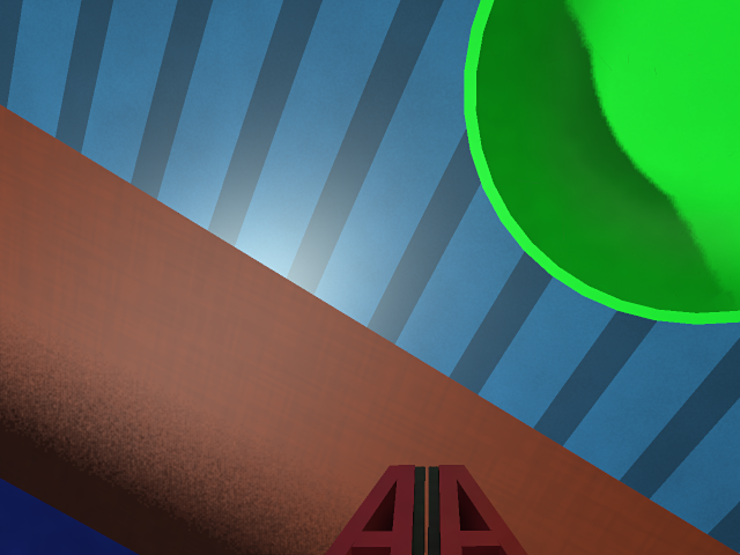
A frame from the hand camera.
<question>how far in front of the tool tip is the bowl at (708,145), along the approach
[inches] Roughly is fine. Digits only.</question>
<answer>3</answer>
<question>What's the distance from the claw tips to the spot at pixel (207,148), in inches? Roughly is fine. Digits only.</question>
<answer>6</answer>
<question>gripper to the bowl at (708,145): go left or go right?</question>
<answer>right</answer>
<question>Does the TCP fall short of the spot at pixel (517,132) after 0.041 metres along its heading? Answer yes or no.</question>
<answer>yes</answer>
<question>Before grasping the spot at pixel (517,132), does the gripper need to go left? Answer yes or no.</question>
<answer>no</answer>
